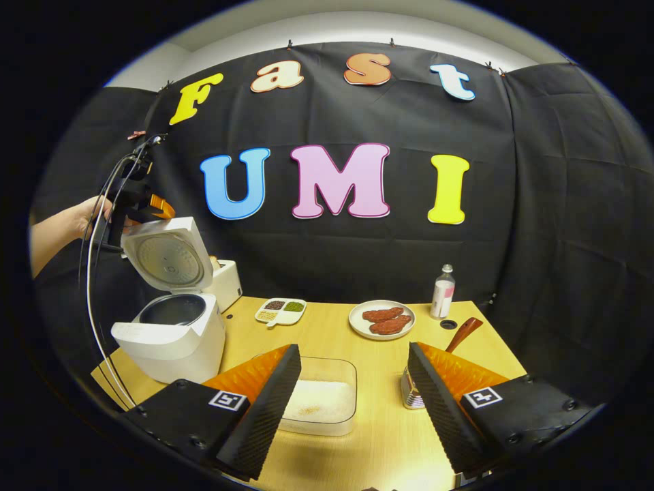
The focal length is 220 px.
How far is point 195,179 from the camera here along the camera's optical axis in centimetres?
75.4

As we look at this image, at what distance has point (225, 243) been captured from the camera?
86.6 centimetres

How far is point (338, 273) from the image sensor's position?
2.838 ft

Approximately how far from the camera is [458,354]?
414 mm

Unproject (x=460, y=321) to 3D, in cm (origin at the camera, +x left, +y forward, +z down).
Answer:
(-41.2, 55.4, 27.2)

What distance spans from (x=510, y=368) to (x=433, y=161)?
0.824m

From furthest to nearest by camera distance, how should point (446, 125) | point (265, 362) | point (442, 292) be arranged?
1. point (446, 125)
2. point (442, 292)
3. point (265, 362)

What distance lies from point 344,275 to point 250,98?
937mm

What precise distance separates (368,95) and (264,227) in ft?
2.434

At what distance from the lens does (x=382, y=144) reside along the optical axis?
28.41 inches

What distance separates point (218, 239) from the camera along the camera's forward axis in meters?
0.854

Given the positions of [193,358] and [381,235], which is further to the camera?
[381,235]

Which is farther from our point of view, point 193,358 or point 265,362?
point 193,358

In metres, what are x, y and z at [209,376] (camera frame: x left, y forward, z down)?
(0.266, 0.338, 0.310)

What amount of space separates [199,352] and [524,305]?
113.9cm

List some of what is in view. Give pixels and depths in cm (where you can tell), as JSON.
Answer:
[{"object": "round white plate", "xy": [382, 320], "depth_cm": 62.0}, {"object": "small bottle", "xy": [442, 293], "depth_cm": 56.9}, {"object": "metal wire chopstick holder", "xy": [410, 397]}, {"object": "white toaster", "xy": [226, 283], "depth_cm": 72.9}, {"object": "white divided dish", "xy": [282, 309], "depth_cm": 71.6}]

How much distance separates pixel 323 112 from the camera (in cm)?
70.2

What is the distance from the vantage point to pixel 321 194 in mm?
793
